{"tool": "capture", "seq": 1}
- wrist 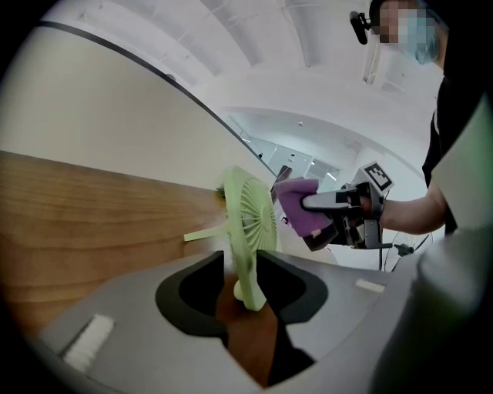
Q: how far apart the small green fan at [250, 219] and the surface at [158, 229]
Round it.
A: 14cm
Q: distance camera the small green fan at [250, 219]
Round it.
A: 12cm
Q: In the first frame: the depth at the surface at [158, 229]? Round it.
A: 15cm
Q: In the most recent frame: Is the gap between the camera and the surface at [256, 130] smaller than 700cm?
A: yes
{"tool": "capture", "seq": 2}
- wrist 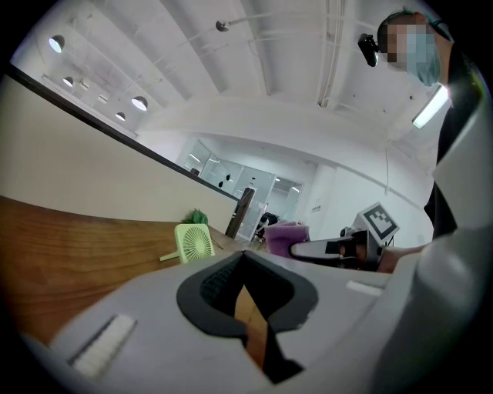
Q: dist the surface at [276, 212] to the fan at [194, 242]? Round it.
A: 379cm
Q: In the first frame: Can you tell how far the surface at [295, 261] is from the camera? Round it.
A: 8cm
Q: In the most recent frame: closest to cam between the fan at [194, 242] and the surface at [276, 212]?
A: the fan at [194, 242]
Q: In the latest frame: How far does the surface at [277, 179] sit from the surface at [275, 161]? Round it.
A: 62cm
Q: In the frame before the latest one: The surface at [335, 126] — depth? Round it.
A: 132cm
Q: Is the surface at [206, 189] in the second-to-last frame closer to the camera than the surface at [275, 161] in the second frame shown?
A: yes
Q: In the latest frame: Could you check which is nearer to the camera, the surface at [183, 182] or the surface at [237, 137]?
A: the surface at [183, 182]
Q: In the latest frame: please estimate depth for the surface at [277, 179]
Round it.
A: 395cm
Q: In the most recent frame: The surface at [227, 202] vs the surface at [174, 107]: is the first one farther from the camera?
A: no
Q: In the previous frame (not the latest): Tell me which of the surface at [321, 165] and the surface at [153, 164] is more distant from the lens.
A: the surface at [321, 165]
